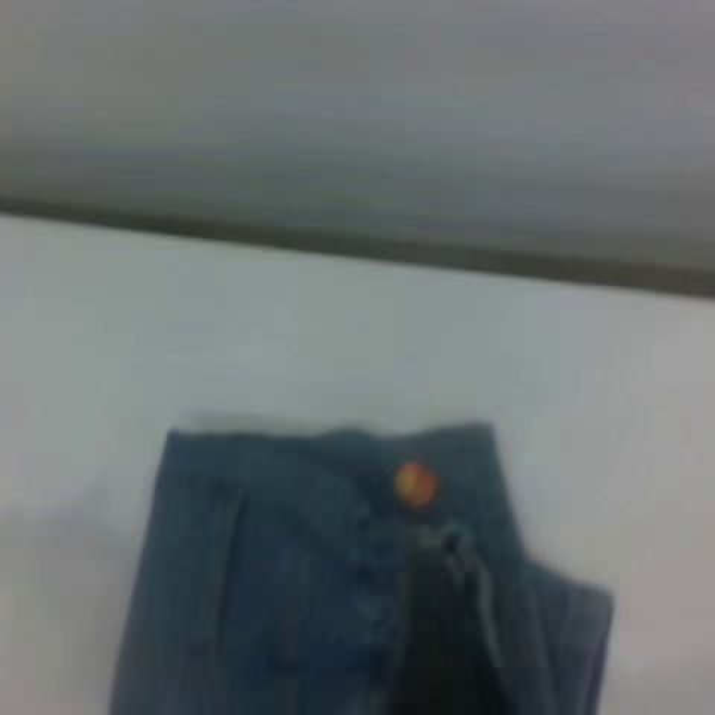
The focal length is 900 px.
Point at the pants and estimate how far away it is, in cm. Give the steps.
Position in the image: (261, 596)
Opposite edges: (139, 569), (550, 569)
Size in pixels = 550 - 139 = 411 px
Real size ≈ 25.5 cm
Distance from the camera = focal length · real size / size in pixels = 900 · 25.5 / 411 = 55.8 cm
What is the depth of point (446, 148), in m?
0.65
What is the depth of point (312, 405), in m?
0.64
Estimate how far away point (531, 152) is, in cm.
62.8
